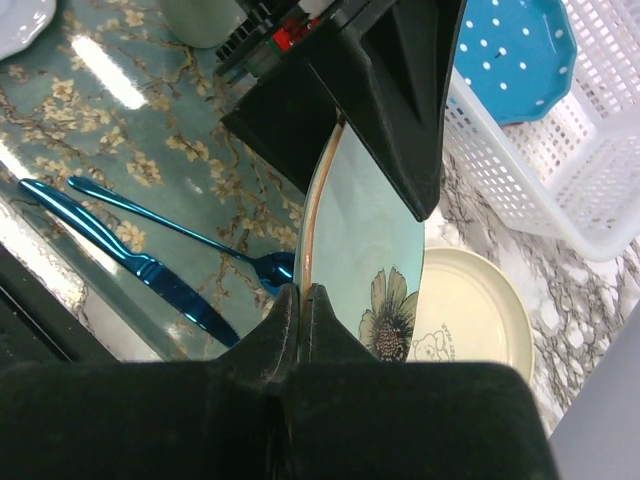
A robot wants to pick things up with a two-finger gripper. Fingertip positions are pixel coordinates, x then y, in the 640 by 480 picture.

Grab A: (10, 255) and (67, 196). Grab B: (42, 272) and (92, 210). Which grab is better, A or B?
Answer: A

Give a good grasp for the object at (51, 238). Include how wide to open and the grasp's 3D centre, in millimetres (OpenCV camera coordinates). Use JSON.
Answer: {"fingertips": [[14, 249], [66, 204]], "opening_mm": 46, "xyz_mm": [-209, -12, 287]}

